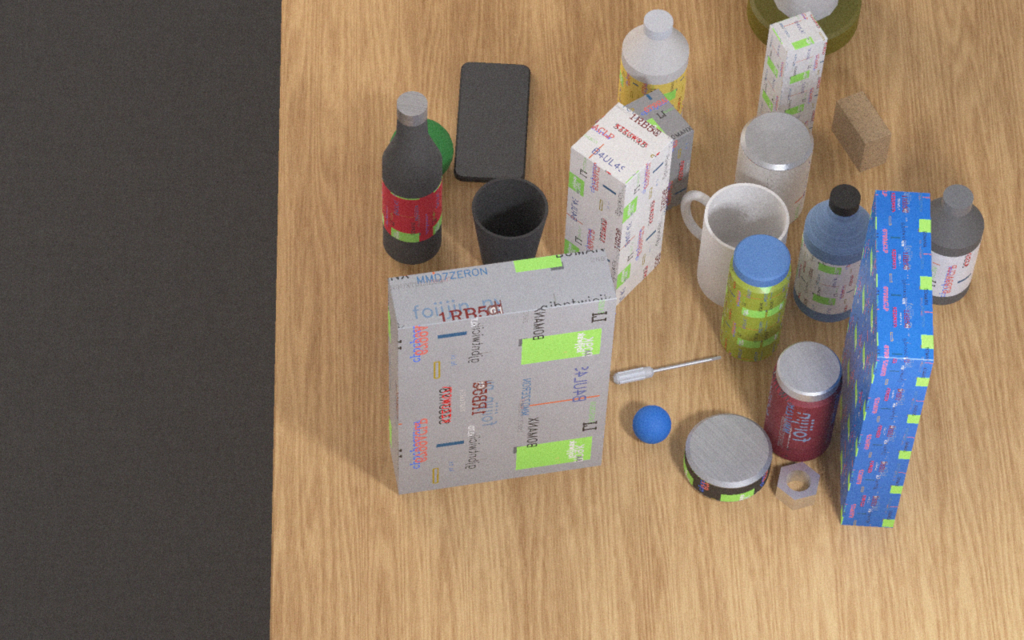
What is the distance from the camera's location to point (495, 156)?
3.408 metres

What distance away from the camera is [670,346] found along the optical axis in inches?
129.63

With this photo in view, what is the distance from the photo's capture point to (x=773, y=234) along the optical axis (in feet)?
10.892

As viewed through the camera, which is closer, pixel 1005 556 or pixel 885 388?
pixel 885 388

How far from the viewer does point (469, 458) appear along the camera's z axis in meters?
3.156

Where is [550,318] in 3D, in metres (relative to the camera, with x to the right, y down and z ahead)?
(0.035, -0.001, 2.977)

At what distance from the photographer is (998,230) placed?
133.16 inches

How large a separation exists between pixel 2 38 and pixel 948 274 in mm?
1670

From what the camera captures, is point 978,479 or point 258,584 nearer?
point 978,479

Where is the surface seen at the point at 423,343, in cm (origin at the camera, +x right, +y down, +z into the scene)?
(-8.0, 2.1, 297.2)

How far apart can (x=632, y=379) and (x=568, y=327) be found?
28.0 cm

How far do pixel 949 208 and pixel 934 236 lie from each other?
0.038 m

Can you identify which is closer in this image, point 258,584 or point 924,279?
point 924,279

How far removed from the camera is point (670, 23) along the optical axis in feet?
10.916

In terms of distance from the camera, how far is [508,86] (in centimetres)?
345.9

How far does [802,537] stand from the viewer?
317.5 centimetres

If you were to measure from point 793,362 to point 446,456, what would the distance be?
344 mm
